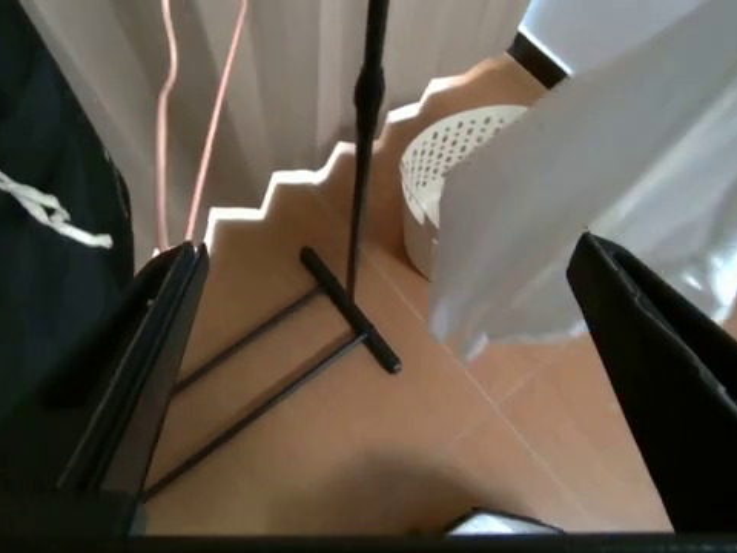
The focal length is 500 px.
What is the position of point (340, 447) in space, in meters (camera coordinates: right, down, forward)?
(-0.069, 0.398, 1.160)

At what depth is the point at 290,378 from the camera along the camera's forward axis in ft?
3.969

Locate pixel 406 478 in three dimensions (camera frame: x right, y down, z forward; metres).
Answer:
(0.083, 0.459, 1.139)

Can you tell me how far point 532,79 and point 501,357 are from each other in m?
0.887

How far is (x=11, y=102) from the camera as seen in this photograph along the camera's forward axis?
33.4 centimetres

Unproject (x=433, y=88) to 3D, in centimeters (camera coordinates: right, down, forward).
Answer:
(19.3, -56.7, 151.6)

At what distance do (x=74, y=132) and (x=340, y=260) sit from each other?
0.961 m

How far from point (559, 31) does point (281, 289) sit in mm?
1071

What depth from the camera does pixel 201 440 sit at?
1143 millimetres

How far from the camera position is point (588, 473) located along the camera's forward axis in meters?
1.166

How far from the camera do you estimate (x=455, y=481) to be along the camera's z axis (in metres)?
1.142

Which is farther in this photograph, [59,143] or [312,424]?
[312,424]

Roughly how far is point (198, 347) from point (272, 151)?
20.75 inches

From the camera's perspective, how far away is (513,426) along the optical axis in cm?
119.9

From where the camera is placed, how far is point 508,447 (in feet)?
3.870

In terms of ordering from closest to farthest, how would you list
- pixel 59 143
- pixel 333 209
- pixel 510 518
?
1. pixel 59 143
2. pixel 510 518
3. pixel 333 209

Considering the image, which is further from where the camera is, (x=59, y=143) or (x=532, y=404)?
(x=532, y=404)

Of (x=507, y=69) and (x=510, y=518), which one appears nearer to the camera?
(x=510, y=518)

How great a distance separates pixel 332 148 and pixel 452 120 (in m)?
0.372

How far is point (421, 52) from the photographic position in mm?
1332

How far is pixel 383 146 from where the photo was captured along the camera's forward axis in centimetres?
152.3

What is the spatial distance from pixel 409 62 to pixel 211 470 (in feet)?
3.730

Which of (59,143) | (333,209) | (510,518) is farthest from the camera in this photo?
(333,209)
